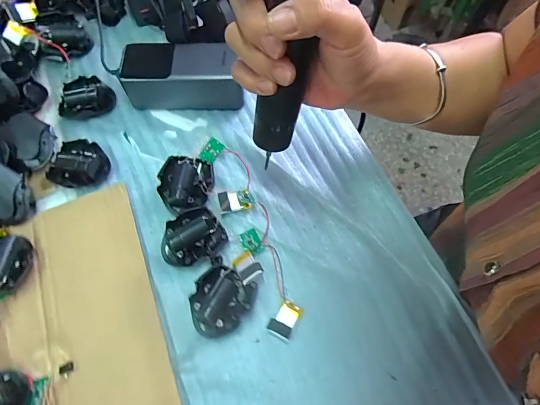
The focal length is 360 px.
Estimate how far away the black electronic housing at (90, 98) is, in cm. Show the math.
Endpoints: (61, 97), (116, 98)
Actual size ≈ 6.3 cm
Size in pixels = √((116 - 61)² + (98 - 97)²) = 55 px
Distance from the camera = focal length × actual size / size in pixels = 360 × 6.3 / 55 = 41.2 cm
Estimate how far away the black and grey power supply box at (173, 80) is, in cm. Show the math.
Endpoints: (117, 76), (232, 76)
Actual size ≈ 12.8 cm
Size in pixels = 232 - 117 = 115 px
Distance from the camera = focal length × actual size / size in pixels = 360 × 12.8 / 115 = 40.1 cm
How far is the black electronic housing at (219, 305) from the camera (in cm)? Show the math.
Endpoints: (237, 272), (200, 334)
Actual size ≈ 6.3 cm
Size in pixels = √((237 - 200)² + (334 - 272)²) = 72 px
Distance from the camera = focal length × actual size / size in pixels = 360 × 6.3 / 72 = 31.5 cm
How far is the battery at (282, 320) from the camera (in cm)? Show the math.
Endpoints: (293, 302), (275, 335)
Actual size ≈ 3.3 cm
Size in pixels = √((293 - 275)² + (335 - 302)²) = 38 px
Distance from the camera = focal length × actual size / size in pixels = 360 × 3.3 / 38 = 31.3 cm
